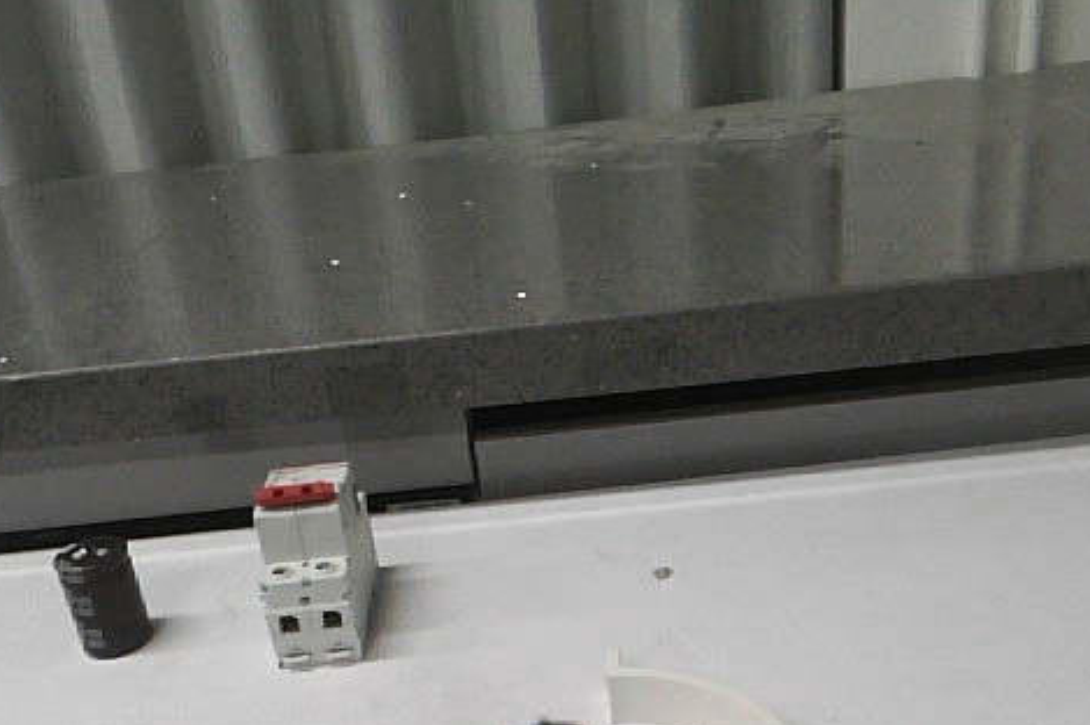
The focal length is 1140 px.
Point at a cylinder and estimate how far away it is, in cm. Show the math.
Location: (98, 582)
Opposite edges: (85, 540), (123, 654)
Size in the image = √((123 − 85)² + (654 − 540)²) = 120 px
True size ≈ 5.2 cm
Distance = focal length × true size ÷ size in the image = 1140 × 5.2 ÷ 120 = 49.4 cm
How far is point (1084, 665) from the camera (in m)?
0.423
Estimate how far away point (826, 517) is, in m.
0.545
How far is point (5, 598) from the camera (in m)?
0.562
